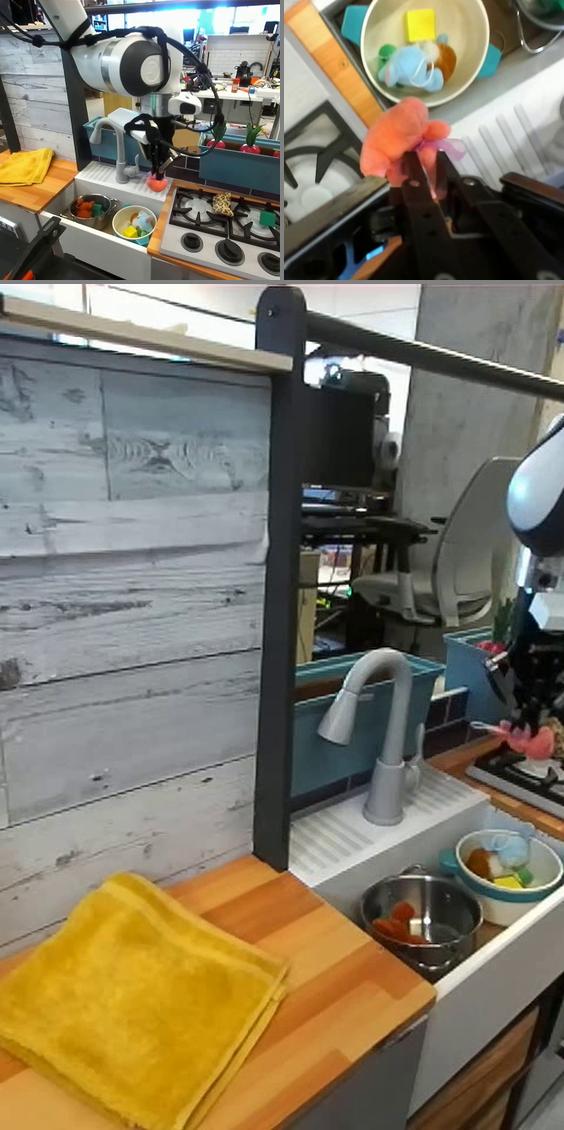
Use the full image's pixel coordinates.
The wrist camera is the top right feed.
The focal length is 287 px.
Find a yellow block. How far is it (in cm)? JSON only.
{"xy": [421, 25], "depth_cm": 29.7}
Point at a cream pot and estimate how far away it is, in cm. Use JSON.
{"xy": [464, 23], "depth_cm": 30.5}
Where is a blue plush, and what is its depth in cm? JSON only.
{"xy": [411, 64], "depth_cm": 26.6}
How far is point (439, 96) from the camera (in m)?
0.293
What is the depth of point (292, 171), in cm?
26.1
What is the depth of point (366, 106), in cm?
26.5
